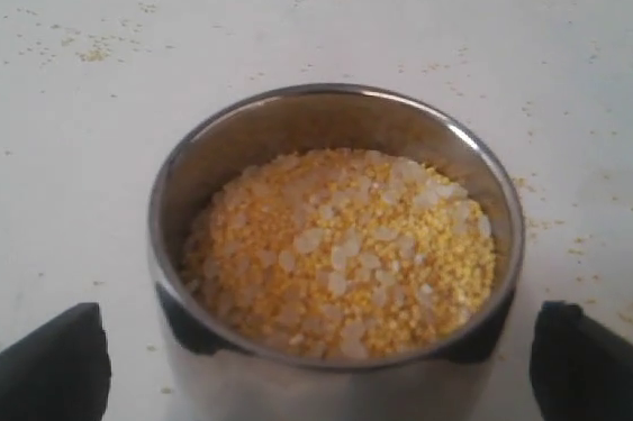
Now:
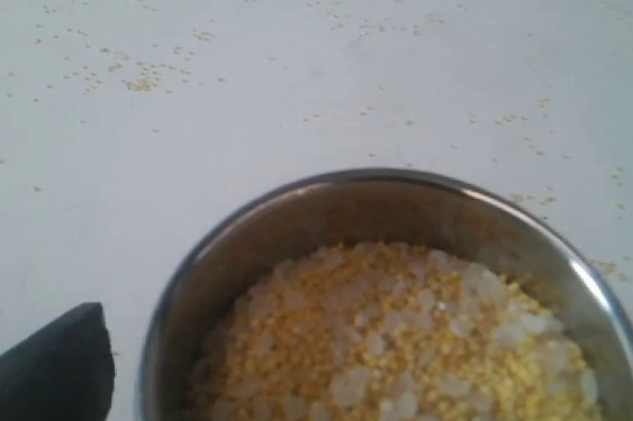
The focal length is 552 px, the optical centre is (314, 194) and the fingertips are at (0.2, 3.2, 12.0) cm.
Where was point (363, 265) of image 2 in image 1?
[314, 164]
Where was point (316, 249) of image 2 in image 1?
[276, 157]
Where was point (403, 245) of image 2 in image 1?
[345, 149]
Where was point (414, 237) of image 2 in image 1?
[354, 143]
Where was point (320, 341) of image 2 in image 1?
[283, 215]
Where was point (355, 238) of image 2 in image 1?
[307, 147]
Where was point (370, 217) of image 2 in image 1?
[318, 130]
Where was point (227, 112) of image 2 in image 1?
[181, 77]
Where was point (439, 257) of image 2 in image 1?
[373, 154]
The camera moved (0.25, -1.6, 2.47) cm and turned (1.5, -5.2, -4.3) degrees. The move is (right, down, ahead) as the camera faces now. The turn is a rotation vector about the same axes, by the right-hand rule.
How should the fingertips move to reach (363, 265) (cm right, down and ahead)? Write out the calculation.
In image 1: (314, 164)
Lens distortion: small
With the camera's turn undone = (314, 164) rotated by (-1.5, 5.2, 4.3) degrees = (366, 180)
Disparity in y = 180 - 265 = -85 px
Pixels from centre = 180 - 194 = -14 px
Depth = (focal length × move down - pixels from centre × move ahead) / disparity = (552 × (-1.6) - (-14) × 2.47) / (-85) = (-883.2 - (-34.58)) / (-85) = -848.62 / (-85) = 10.0 cm
Right of the camera = (x - centre x) × depth / focal length = (363 - 314) × 10.0 / 552 = 0.9 cm
Down from the camera = (y - centre y) × depth / focal length = (265 - 194) × 10.0 / 552 = 1.3 cm
From the fingertips = (right, down, depth) - fingertips = (0.9, 1.3, 10.0) - (0.2, 3.2, 12.0) = (0.7, -1.9, -2.0) cm
If I closed now, would that point be between the fingertips? no
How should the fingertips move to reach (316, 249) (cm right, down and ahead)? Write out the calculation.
In image 1: (276, 157)
Lens distortion: small
With the camera's turn undone = (276, 157) rotated by (-1.5, 5.2, 4.3) degrees = (328, 171)
Disparity in y = 171 - 249 = -78 px
Pixels from centre = 171 - 194 = -23 px
Depth = (focal length × move down - pixels from centre × move ahead) / disparity = (552 × (-1.6) - (-23) × 2.47) / (-78) = (-883.2 - (-56.81)) / (-78) = -826.39 / (-78) = 10.6 cm
Right of the camera = (x - centre x) × depth / focal length = (316 - 314) × 10.6 / 552 = 0.0 cm
Down from the camera = (y - centre y) × depth / focal length = (249 - 194) × 10.6 / 552 = 1.1 cm
From the fingertips = (right, down, depth) - fingertips = (0.0, 1.1, 10.6) - (0.2, 3.2, 12.0) = (-0.2, -2.1, -1.4) cm
If I closed now, would that point be between the fingertips? no
